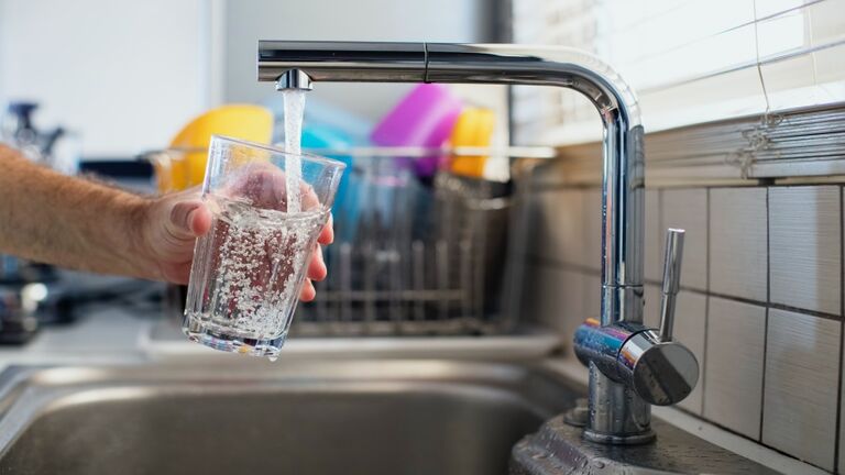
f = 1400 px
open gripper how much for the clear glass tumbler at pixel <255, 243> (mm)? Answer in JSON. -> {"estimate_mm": 66}
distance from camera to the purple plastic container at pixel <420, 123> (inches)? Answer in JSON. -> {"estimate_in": 54.1}
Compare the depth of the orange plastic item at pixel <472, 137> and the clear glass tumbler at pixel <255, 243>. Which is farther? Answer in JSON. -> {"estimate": "orange plastic item"}
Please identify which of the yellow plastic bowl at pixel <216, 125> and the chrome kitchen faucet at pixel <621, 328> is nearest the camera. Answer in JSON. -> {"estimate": "chrome kitchen faucet"}
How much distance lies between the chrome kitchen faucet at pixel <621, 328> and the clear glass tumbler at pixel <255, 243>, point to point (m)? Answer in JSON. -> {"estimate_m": 0.243}
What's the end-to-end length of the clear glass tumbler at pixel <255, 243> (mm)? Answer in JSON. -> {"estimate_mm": 134}
